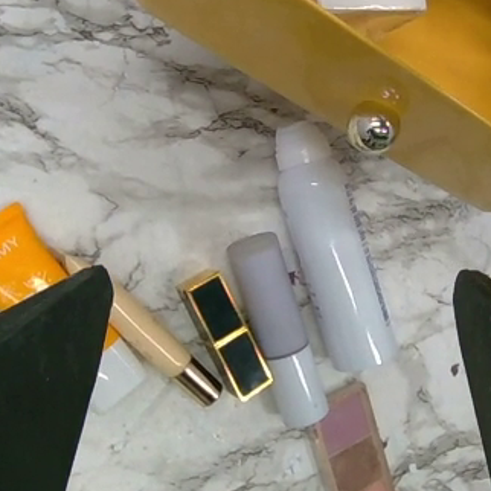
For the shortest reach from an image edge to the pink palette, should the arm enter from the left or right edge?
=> right
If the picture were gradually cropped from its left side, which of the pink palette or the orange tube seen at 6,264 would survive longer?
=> the pink palette
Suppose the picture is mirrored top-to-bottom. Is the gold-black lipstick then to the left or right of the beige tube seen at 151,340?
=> right
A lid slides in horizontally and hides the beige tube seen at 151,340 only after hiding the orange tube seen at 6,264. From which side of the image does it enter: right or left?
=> left
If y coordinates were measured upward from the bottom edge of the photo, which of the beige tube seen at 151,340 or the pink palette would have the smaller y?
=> the pink palette
